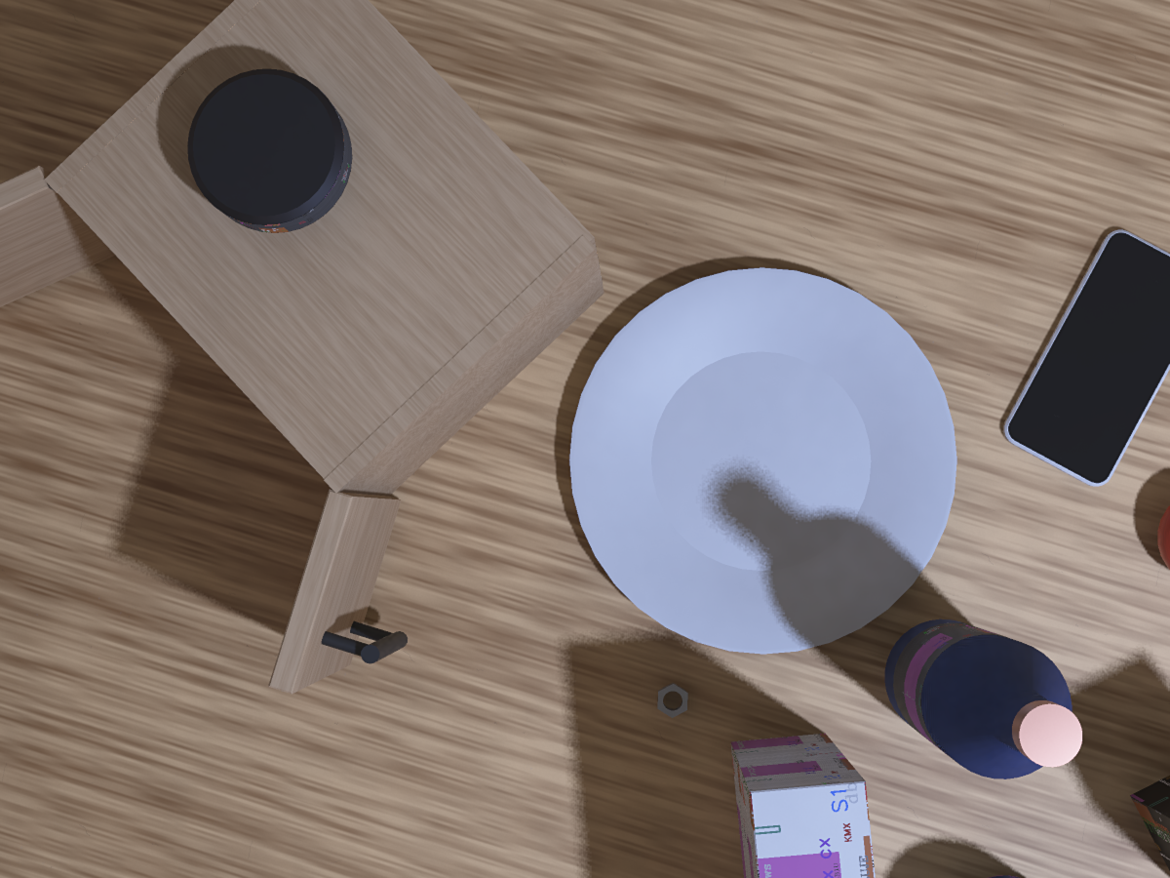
### closer one? the plate at [762, 460] / the can at [269, 150]
can

### So how far is the phone at [1099, 364] from the nut at [669, 710]? Measure in cm. Just the number.
35.9

### Range to the phone at [1099, 364]? Measure in cm. Just the number.
112.9

